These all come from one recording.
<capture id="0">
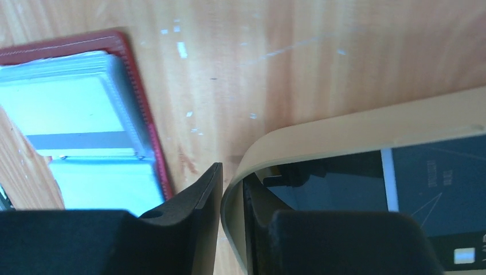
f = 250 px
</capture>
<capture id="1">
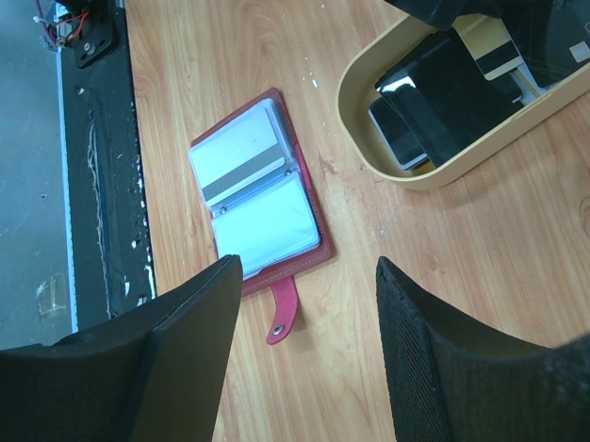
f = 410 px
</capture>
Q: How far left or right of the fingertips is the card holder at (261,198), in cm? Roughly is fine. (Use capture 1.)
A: Left: 4 centimetres.
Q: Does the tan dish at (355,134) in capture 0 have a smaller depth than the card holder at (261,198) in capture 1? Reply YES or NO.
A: YES.
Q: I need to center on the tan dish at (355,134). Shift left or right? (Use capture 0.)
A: Right.
